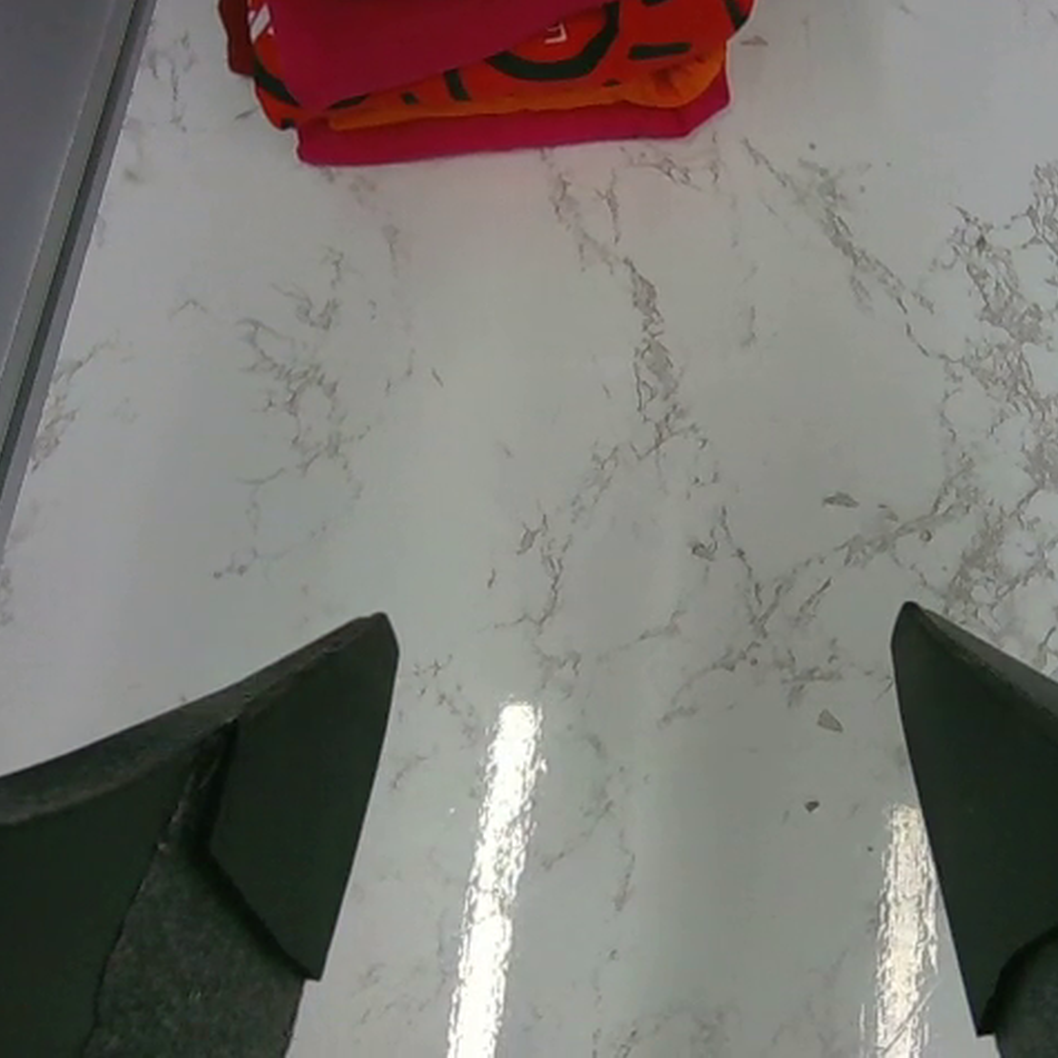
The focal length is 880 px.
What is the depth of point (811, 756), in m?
0.347
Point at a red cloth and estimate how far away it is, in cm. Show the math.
Position in the image: (426, 139)
Opposite edges: (299, 154), (728, 101)
Size in the image = √((728 − 299)² + (154 − 101)²) = 432 px
Actual size ≈ 19.5 cm
Distance from the camera = focal length × actual size ÷ size in the image = 880 × 19.5 ÷ 432 = 39.7 cm
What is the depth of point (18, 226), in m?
0.395
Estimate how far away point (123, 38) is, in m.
0.425
